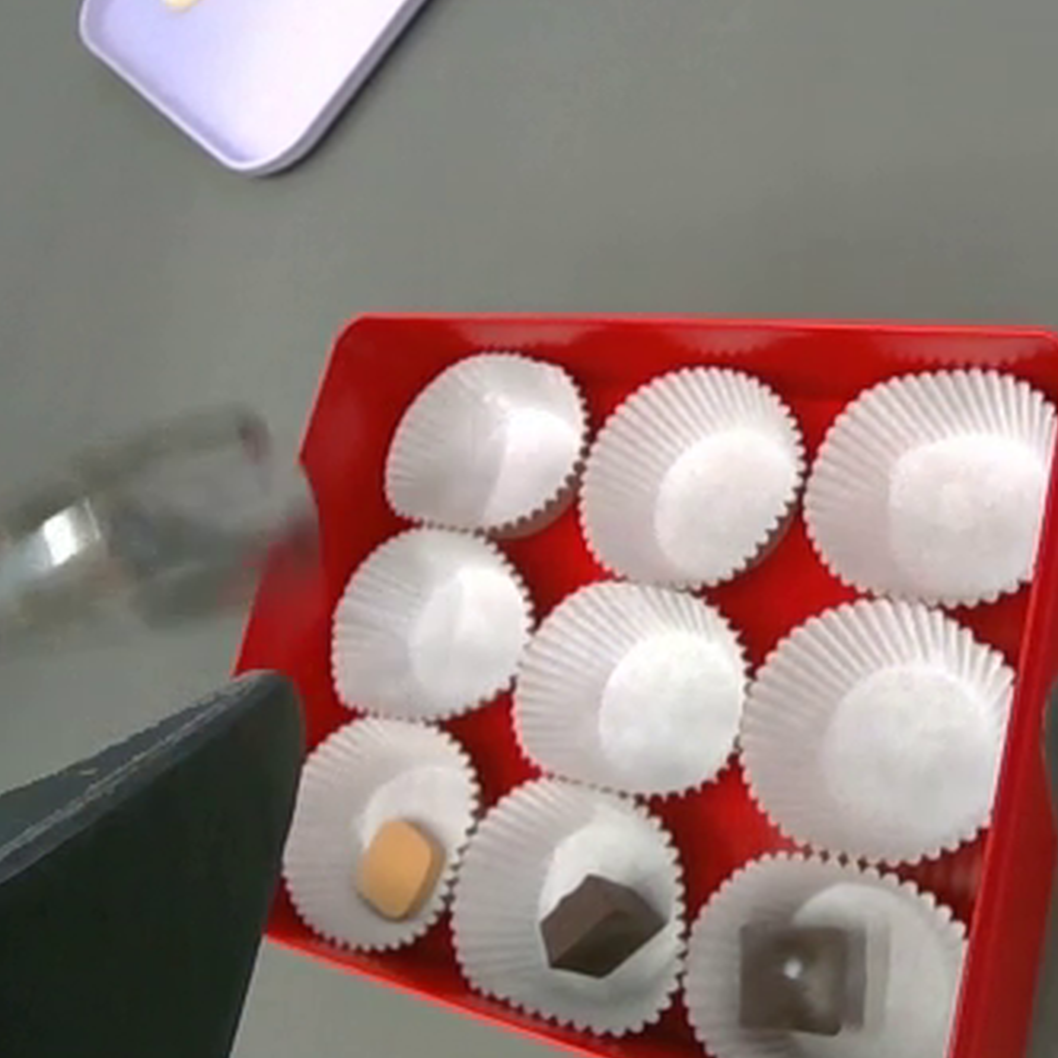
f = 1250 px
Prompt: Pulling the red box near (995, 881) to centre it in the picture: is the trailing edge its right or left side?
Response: right

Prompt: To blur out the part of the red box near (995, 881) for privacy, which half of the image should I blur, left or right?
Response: right

